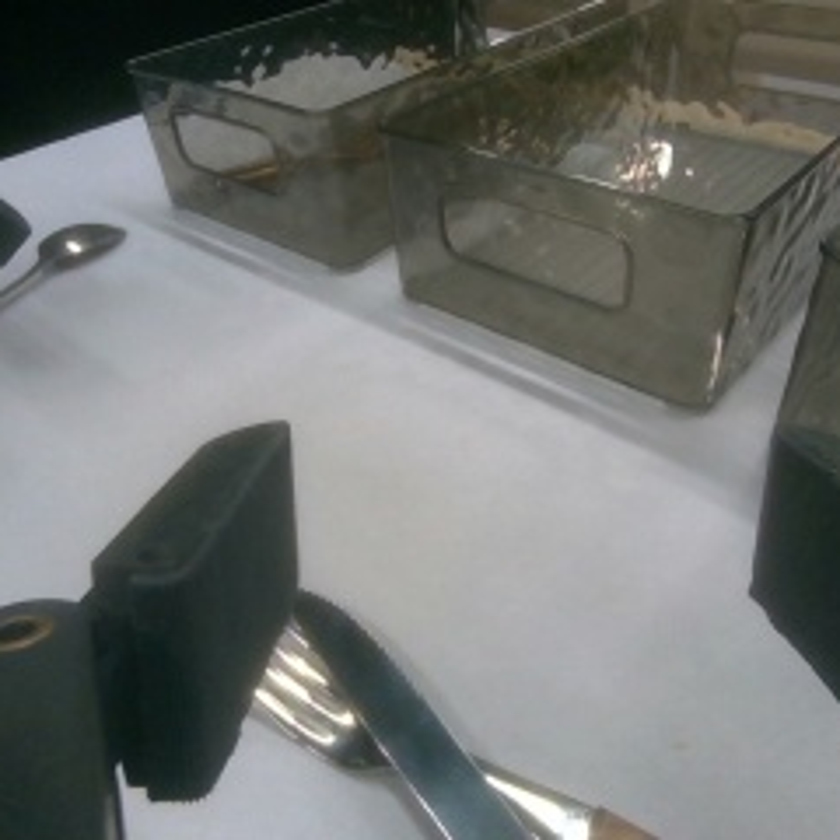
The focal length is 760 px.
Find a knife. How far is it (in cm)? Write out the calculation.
Pixel: (393, 712)
Endpoints: (380, 742), (424, 707)
Size in pixels = √((424 − 380)² + (742 − 707)²) = 56 px
Physical size ≈ 1.3 cm
Distance = focal length × physical size ÷ size in pixels = 760 × 1.3 ÷ 56 = 17.6 cm
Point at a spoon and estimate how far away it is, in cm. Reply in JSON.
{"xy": [85, 239], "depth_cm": 39.7}
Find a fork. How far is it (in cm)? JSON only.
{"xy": [302, 705], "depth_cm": 19.5}
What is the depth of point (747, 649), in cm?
20.1
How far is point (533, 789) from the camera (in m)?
0.175
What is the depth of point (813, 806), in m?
0.171
